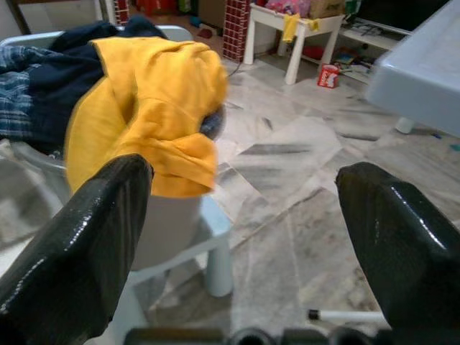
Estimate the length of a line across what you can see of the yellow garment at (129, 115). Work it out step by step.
True size ≈ 14.4 cm
Edges: (74, 109), (199, 124)
Size in the image = √((199 − 74)² + (124 − 109)²) = 126 px
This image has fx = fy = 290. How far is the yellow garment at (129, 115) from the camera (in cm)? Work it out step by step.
Depth = focal length × true size ÷ size in the image = 290 × 14.4 ÷ 126 = 33.1 cm
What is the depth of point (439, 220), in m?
0.063
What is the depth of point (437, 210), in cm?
6.7
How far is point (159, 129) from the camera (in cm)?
32.4
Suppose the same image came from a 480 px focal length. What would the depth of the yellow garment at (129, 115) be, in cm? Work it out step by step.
Depth = focal length × true size ÷ size in the image = 480 × 14.4 ÷ 126 = 54.9 cm
